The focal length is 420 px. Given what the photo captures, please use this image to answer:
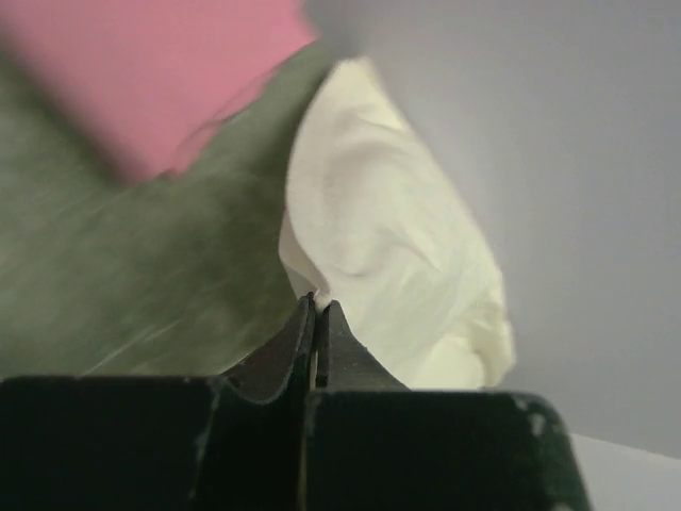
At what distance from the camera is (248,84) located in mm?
306

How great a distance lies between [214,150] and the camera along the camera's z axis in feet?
1.04

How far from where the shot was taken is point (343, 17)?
1.229ft

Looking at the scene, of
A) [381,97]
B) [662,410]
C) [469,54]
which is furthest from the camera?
[662,410]

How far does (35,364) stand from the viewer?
0.742 feet

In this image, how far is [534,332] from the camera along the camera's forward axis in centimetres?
64.1

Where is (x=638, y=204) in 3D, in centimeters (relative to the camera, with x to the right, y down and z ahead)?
(29.4, -5.2, 40.4)

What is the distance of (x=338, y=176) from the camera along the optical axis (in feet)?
1.10

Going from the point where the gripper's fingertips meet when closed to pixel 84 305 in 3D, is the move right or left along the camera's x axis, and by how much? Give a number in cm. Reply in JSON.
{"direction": "left", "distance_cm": 14.6}

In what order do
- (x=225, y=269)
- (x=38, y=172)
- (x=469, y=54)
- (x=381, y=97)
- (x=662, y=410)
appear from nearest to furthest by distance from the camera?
(x=38, y=172) → (x=225, y=269) → (x=469, y=54) → (x=381, y=97) → (x=662, y=410)

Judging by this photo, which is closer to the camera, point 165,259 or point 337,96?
point 165,259

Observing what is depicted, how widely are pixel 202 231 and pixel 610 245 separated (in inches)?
16.79

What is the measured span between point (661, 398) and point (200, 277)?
725mm

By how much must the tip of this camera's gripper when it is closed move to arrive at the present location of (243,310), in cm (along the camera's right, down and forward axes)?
(-7.3, 2.5, 19.2)

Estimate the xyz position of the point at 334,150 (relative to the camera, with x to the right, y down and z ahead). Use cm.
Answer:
(-0.4, -9.0, 34.7)

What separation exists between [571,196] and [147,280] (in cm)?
40.5

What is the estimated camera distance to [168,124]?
251mm

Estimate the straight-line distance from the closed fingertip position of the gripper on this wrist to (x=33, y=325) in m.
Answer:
0.18

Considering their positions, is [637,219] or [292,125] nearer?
[292,125]

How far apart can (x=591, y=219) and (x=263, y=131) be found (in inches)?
13.75

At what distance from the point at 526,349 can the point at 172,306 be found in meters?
0.60

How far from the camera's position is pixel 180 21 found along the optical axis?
26.0 cm

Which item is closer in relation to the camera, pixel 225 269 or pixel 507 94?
pixel 225 269

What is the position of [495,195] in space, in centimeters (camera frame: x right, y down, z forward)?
(17.5, -7.0, 46.5)

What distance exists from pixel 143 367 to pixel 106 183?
121mm

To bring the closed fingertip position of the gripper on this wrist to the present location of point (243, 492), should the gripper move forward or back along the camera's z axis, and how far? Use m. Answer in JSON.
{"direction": "back", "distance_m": 0.101}

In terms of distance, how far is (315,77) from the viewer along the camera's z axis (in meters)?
0.41
